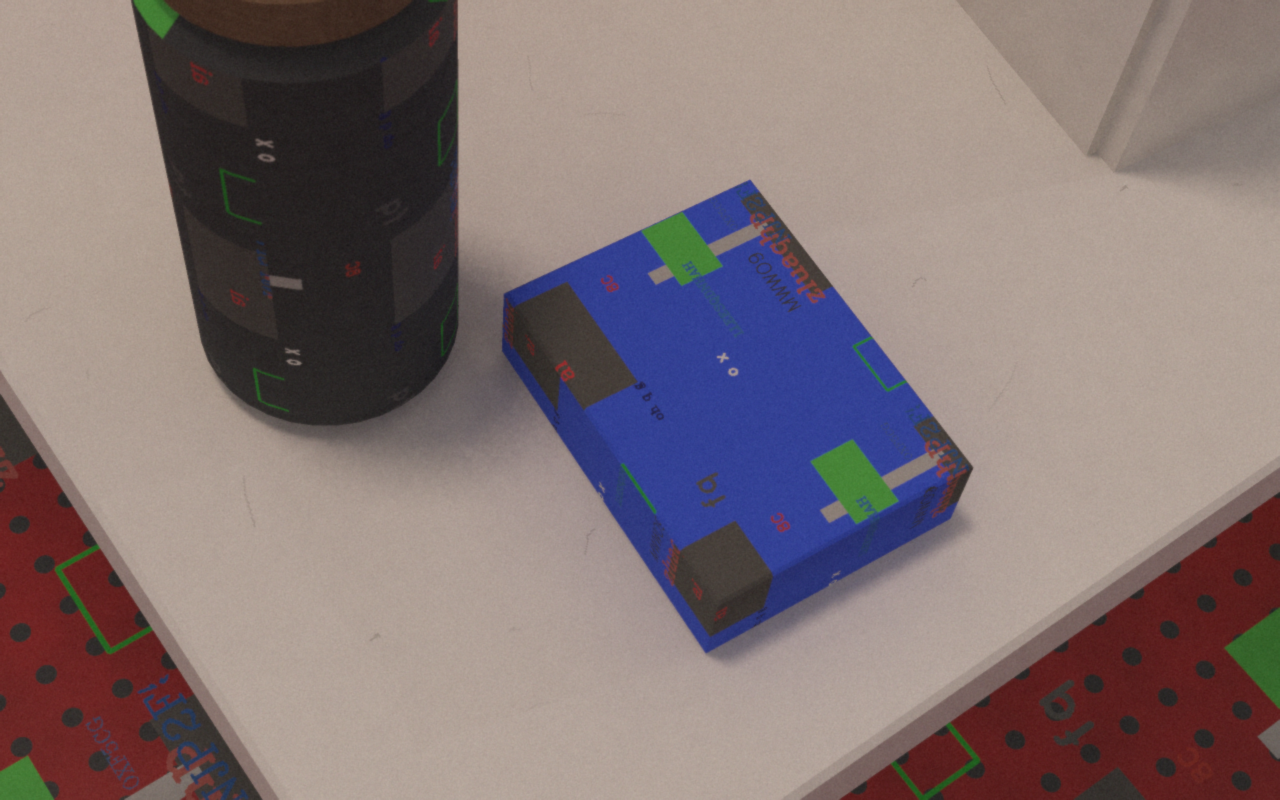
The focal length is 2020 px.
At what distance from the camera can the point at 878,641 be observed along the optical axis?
0.459 m

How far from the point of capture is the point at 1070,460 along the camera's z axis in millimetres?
487

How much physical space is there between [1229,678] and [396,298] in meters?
0.840

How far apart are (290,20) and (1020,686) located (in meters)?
0.869

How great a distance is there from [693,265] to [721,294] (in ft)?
0.033

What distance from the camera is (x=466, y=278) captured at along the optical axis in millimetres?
501

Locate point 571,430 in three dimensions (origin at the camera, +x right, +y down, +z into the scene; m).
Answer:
(-0.016, 0.007, 0.469)

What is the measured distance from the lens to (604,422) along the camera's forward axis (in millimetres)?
452

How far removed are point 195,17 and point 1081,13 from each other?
0.246 metres

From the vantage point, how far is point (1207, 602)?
1181 millimetres

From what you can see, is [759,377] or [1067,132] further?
[1067,132]

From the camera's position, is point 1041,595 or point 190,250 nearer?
point 190,250

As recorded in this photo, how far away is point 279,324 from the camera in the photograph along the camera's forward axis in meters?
0.434

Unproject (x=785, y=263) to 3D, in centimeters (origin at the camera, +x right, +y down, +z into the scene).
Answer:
(3.4, -3.2, 47.8)

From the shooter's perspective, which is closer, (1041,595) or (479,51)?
(1041,595)

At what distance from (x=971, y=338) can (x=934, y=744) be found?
0.658 metres

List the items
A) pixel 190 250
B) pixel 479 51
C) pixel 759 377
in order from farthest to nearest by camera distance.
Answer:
pixel 479 51
pixel 759 377
pixel 190 250

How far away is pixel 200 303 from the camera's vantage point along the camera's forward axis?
1.478 ft

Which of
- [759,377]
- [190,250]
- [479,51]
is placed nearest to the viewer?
[190,250]

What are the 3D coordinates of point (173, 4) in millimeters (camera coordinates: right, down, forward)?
(-83, -70, 360)

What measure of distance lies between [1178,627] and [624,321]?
0.787m

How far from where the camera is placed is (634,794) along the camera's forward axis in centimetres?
43.6

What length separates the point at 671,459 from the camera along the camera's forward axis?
0.448 metres
